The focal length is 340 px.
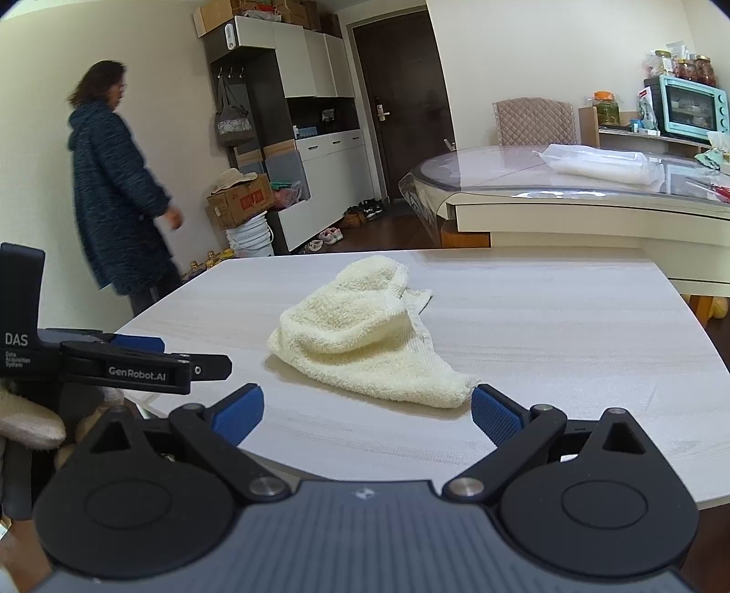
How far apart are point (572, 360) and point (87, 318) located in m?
1.996

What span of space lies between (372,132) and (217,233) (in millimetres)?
2013

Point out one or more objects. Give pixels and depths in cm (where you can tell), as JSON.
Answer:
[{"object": "cardboard box", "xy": [240, 200], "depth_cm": 197.3}, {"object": "dark coat", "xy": [116, 200]}]

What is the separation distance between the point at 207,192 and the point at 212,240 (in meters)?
0.337

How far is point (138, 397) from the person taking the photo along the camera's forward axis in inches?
11.33

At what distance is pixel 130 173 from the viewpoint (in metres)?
0.825

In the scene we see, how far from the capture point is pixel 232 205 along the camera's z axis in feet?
6.308

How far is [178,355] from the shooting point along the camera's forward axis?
0.192 m

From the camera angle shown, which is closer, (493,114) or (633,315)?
(633,315)

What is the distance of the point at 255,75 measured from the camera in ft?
6.802

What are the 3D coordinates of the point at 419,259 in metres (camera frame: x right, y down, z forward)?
(0.074, -0.071, 0.473)

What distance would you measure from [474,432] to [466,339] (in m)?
0.104

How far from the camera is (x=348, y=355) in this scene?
28.2 cm

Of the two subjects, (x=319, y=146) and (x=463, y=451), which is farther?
(x=319, y=146)

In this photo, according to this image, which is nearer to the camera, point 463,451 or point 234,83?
point 463,451

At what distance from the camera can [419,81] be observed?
9.033ft

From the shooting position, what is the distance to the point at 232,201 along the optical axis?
192.2cm

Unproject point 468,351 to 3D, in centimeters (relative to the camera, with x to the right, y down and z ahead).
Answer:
(8.5, 3.5, 27.5)
